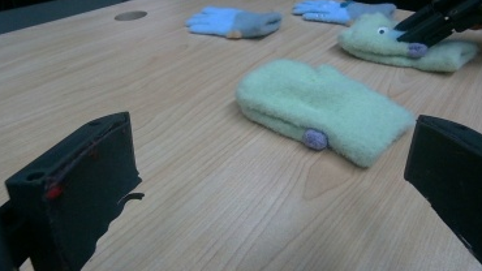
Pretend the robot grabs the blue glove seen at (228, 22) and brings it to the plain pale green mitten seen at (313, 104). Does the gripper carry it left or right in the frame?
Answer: right
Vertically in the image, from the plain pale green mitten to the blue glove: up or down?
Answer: up
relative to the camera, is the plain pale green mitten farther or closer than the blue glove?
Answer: closer
